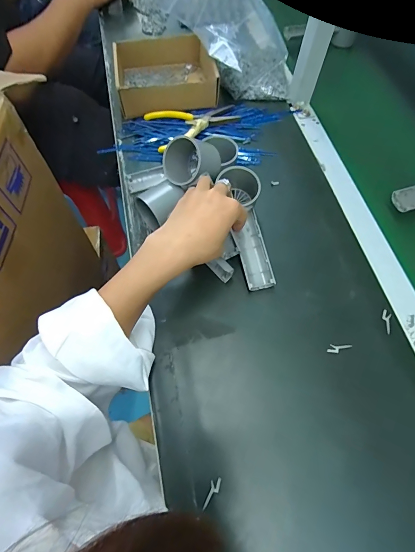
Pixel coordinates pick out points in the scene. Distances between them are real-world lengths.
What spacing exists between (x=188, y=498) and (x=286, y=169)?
44.3 cm

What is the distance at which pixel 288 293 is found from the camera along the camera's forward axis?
40.2cm

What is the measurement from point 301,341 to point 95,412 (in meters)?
0.23

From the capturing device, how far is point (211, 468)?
313 mm

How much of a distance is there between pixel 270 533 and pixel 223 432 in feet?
0.32

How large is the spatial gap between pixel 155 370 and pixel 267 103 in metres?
0.48

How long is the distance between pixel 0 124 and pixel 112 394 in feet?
1.15

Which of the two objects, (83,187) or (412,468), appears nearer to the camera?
(412,468)

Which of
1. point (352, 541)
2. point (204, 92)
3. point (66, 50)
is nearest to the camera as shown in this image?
point (352, 541)

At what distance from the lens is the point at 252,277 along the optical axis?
1.327 feet

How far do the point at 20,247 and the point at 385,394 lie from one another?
467 mm

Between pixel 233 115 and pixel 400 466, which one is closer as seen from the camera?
pixel 400 466

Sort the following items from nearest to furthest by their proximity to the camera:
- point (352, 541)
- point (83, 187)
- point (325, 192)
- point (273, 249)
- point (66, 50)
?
point (352, 541) → point (273, 249) → point (325, 192) → point (66, 50) → point (83, 187)

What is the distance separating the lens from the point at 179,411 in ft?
1.10

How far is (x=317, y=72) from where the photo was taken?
513 millimetres

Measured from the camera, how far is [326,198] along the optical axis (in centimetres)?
46.7

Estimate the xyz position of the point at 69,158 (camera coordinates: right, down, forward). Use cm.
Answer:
(-37.5, -32.2, 87.5)

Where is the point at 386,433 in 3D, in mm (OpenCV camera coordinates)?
(182, 160, 327)

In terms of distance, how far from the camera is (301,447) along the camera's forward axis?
1.101 feet

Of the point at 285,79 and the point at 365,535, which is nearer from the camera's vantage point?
the point at 365,535

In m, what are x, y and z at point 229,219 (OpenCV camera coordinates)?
(0.023, -0.059, 0.331)

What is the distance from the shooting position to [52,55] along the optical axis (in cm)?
64.3

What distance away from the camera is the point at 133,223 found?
45.3 cm
